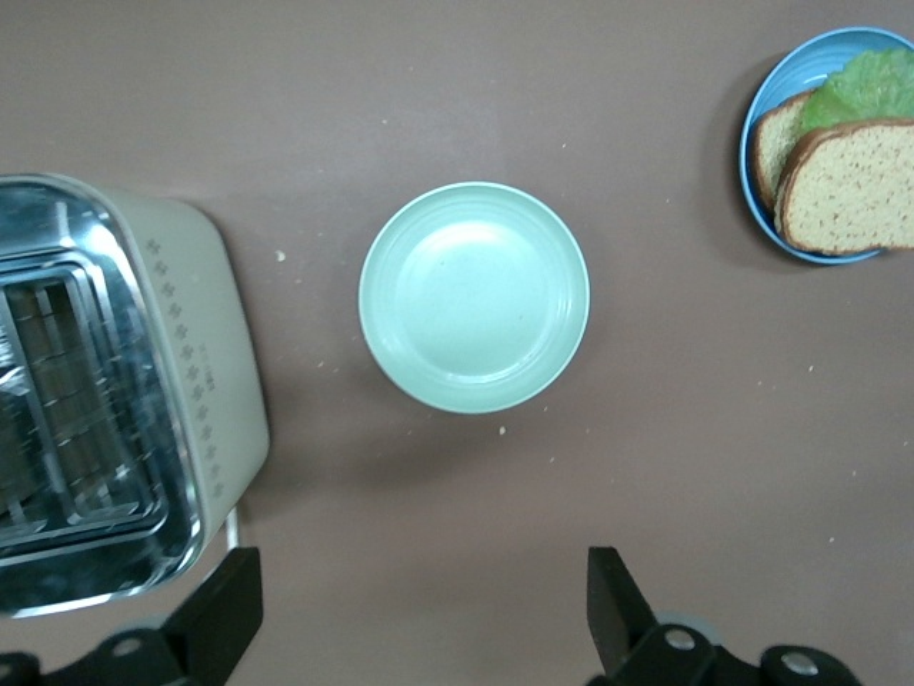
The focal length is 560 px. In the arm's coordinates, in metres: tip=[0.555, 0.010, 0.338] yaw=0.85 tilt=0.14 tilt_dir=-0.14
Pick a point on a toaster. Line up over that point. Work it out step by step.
Toaster: at (134, 439)
Where the gripper would land: (421, 343)
Offset right in the image ~ -0.164 m
Offset up in the image ~ -0.015 m
Image right, in the arm's axes = (cos(yaw), sin(yaw)) = (cos(0.85), sin(0.85)) = (0.660, 0.751)
Image up, in the arm's axes = (-sin(yaw), cos(yaw)) = (-0.751, 0.660)
Move = offset right * image right + offset up * image up = -0.164 * (0.660, 0.751) + (-0.015) * (-0.751, 0.660) = (-0.097, -0.133) m
Goal = tip + move = (0.555, 0.010) + (-0.097, -0.133) = (0.458, -0.123) m
Length of the move = sqrt((-0.097)**2 + (-0.133)**2) = 0.165 m
Lined up before the move (within 0.02 m)? 0.165 >= 0.02, so no
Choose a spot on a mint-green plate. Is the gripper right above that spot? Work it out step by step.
Mint-green plate: at (474, 289)
Where the gripper would land: (421, 343)
Offset right in the image ~ 0.049 m
Offset up in the image ~ 0.047 m
Image right, in the arm's axes = (cos(yaw), sin(yaw)) = (cos(0.85), sin(0.85)) = (0.660, 0.751)
Image up, in the arm's axes = (-sin(yaw), cos(yaw)) = (-0.751, 0.660)
Move = offset right * image right + offset up * image up = 0.049 * (0.660, 0.751) + 0.047 * (-0.751, 0.660) = (-0.003, 0.068) m
Goal = tip + move = (0.555, 0.010) + (-0.003, 0.068) = (0.552, 0.078) m
Length of the move = sqrt((-0.003)**2 + 0.068**2) = 0.068 m
Lined up (within 0.02 m)? 0.068 >= 0.02, so no
